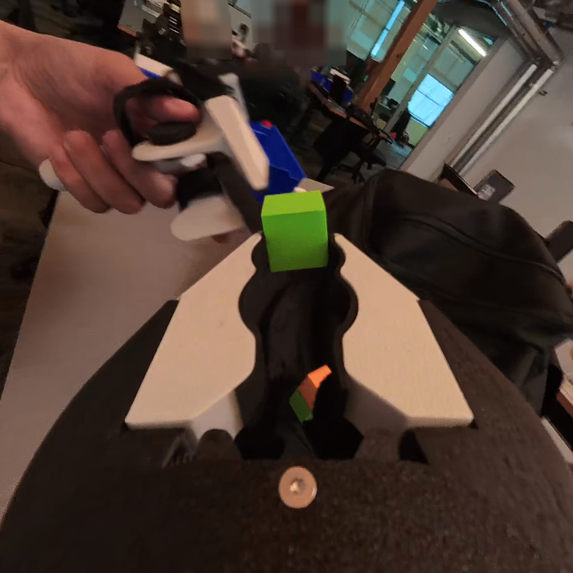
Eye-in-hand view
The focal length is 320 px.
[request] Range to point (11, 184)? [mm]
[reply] 1704 mm
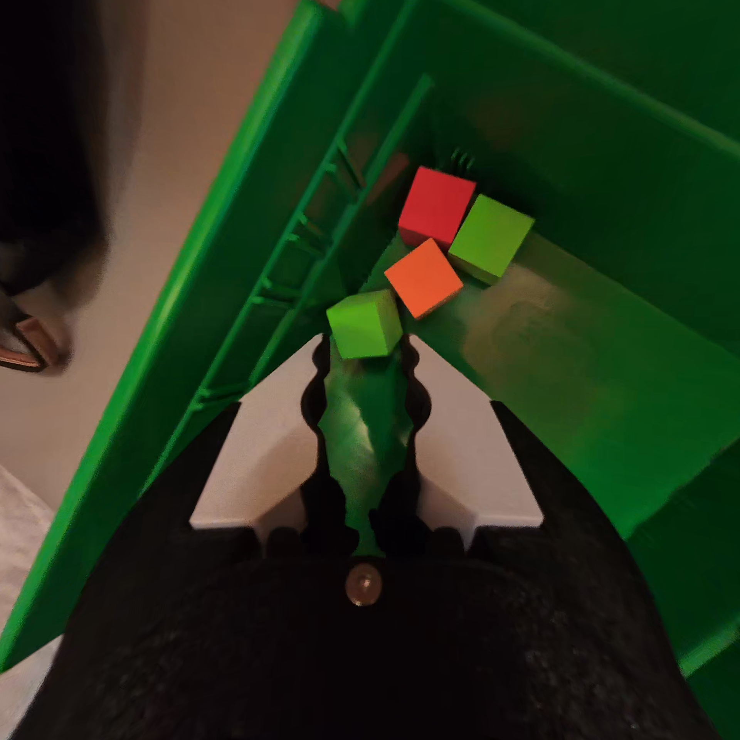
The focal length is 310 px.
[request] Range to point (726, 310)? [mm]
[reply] 115 mm
